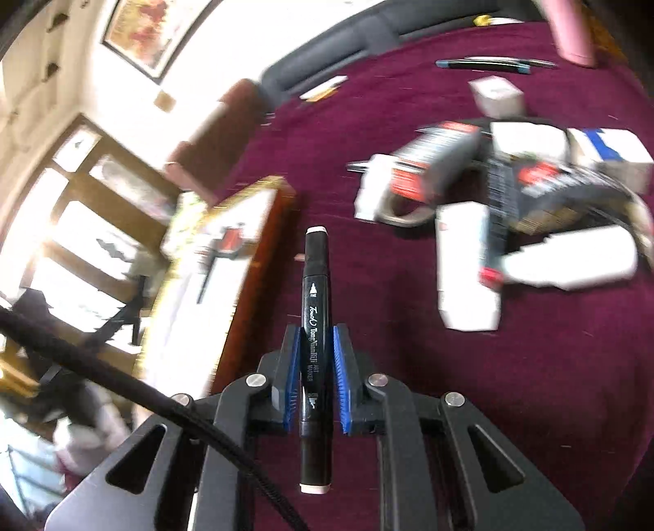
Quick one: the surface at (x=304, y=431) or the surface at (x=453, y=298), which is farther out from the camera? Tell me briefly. My answer is the surface at (x=453, y=298).
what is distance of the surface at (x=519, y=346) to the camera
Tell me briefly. The depth is 9.8 cm.
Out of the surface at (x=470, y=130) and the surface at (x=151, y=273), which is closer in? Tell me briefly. The surface at (x=470, y=130) sits closer.
